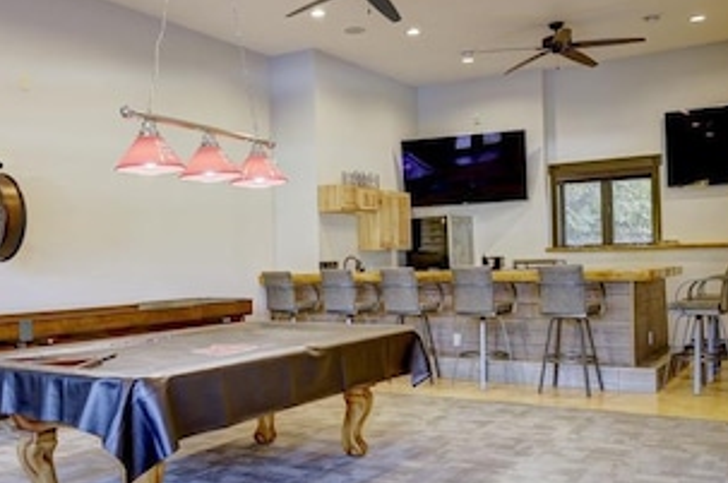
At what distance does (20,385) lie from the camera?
9.74 ft

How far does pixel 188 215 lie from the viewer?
24.0 feet

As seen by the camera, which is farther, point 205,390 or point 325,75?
point 325,75

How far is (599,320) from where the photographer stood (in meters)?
6.79

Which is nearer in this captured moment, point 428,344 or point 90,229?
point 90,229

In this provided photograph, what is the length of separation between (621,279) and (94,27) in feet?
16.7

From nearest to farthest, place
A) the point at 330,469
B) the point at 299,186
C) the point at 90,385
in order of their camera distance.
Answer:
the point at 90,385 < the point at 330,469 < the point at 299,186

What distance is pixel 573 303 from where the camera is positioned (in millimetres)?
6238

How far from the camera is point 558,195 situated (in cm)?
996

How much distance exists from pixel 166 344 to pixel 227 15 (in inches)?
170

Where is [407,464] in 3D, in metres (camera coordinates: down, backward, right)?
(1.28, -4.20, 0.22)

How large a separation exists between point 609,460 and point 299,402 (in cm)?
197

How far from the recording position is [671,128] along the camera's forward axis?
30.4 feet

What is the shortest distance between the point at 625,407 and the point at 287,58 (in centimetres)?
520

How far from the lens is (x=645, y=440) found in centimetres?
480

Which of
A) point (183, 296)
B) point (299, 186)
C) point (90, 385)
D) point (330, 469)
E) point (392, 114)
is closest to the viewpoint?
point (90, 385)

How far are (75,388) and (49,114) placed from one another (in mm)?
3849

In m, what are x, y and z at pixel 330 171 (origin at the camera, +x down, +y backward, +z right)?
(-0.80, -8.61, -0.44)

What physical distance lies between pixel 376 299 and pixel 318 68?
2758 millimetres

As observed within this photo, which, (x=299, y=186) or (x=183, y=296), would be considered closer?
(x=183, y=296)

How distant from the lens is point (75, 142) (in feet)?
20.1

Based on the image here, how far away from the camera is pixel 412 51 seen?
343 inches

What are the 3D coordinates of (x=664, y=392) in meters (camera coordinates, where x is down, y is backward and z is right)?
(1.28, -6.48, 2.46)
